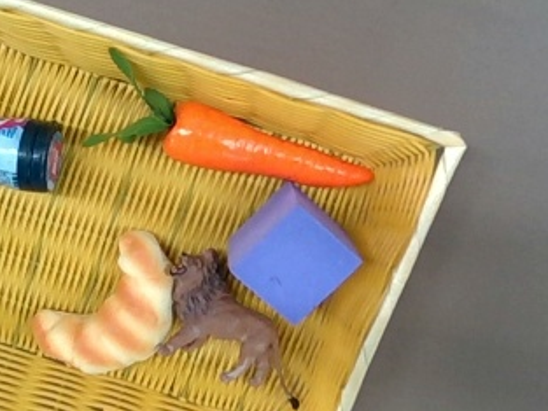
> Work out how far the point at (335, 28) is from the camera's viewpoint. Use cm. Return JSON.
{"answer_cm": 45.7}
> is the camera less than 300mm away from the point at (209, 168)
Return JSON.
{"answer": false}
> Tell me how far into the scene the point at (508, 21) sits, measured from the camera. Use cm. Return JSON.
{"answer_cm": 46.0}
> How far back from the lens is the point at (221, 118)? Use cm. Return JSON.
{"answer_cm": 43.9}
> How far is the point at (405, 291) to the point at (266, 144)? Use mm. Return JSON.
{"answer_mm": 155}
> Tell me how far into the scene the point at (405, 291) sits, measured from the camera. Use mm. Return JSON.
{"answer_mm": 502}
